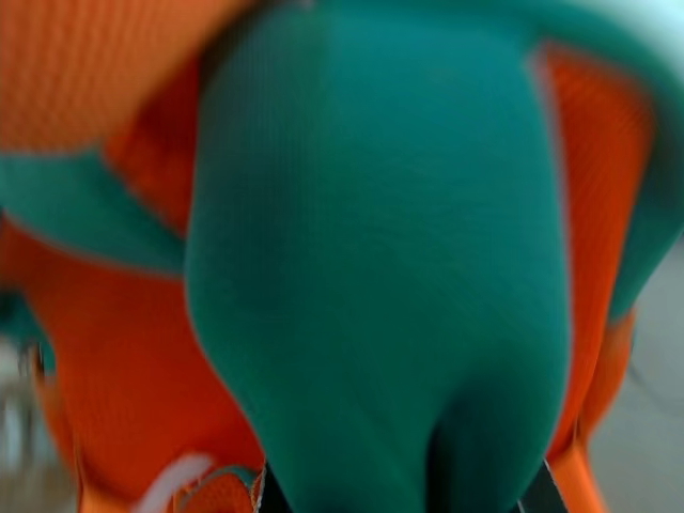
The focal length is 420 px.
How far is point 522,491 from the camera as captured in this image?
60 mm

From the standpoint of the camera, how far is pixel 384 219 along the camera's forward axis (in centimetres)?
6.0

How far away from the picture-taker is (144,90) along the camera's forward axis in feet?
0.199

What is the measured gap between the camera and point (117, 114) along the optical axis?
0.062 metres

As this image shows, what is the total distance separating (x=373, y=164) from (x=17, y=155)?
58 millimetres

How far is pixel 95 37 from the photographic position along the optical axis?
0.054 metres

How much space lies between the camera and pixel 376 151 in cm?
5.8

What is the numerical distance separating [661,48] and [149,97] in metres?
0.078

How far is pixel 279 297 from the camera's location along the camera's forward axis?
0.062 meters

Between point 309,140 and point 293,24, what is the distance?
1.6 centimetres

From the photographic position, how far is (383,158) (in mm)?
58

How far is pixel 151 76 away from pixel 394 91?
3.5 centimetres

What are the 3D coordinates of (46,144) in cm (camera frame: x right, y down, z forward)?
(-4.3, -1.7, 6.2)

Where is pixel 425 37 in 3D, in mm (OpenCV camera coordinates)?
(12, -30, 58)

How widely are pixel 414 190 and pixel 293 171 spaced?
17 mm

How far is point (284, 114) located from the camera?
2.26 inches

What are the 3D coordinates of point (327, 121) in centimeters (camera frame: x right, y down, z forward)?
(-0.1, -1.8, 5.7)
